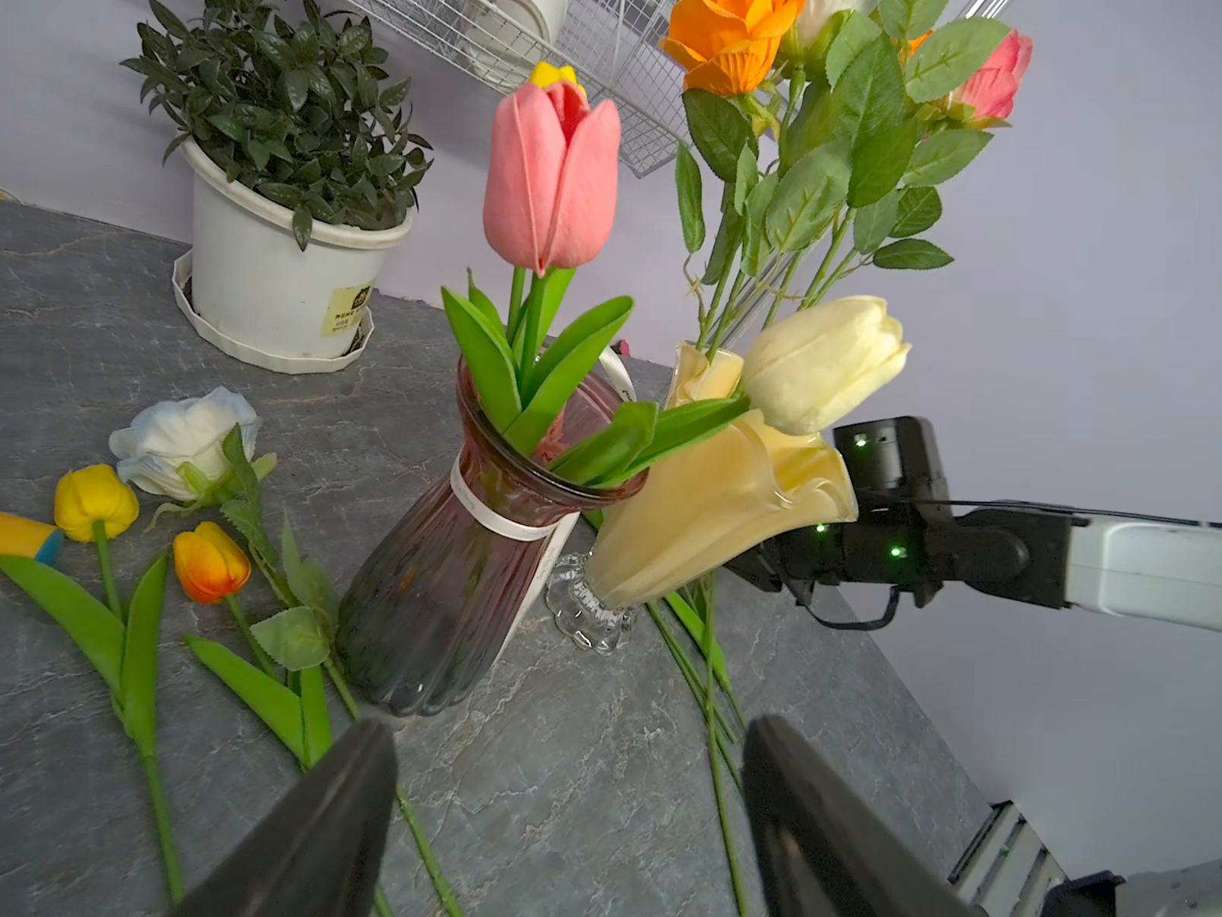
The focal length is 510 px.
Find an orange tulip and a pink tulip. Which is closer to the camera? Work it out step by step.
Orange tulip: pixel (725, 36), depth ≈ 26.9 cm
Pink tulip: pixel (557, 141), depth ≈ 12.9 cm
Compare the depths: 12.9 < 26.9
Closer: pink tulip
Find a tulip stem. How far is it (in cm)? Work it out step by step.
Position in the image: (98, 526)
Opposite edges: (96, 519), (118, 616)
Size in the image = √((118 − 96)² + (616 − 519)²) = 99 px
Physical size ≈ 5.4 cm
Distance from the camera = focal length × physical size / size in the image = 510 × 5.4 / 99 = 27.8 cm
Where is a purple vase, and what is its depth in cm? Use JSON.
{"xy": [444, 587], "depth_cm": 26.7}
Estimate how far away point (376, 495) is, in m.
0.42
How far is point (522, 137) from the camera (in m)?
0.13
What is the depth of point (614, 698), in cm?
41.3
